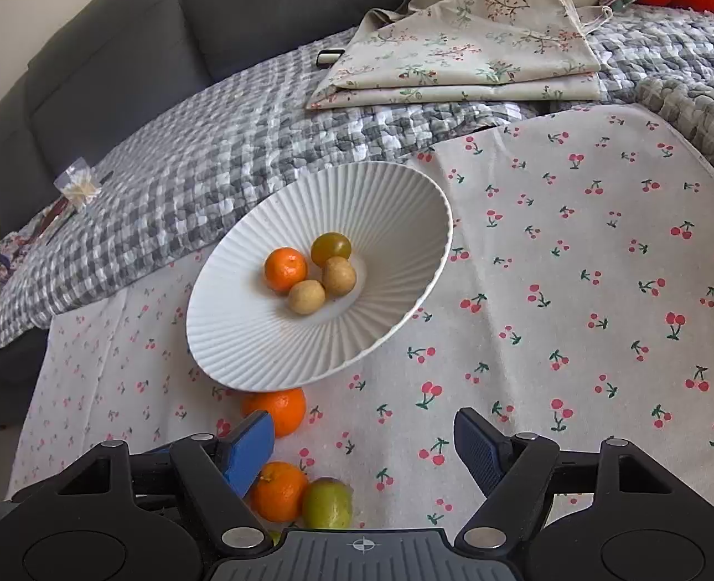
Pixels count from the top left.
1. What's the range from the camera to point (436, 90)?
14.4 inches.
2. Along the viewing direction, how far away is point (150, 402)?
13.1 inches.
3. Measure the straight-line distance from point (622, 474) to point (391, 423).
6.7 inches.
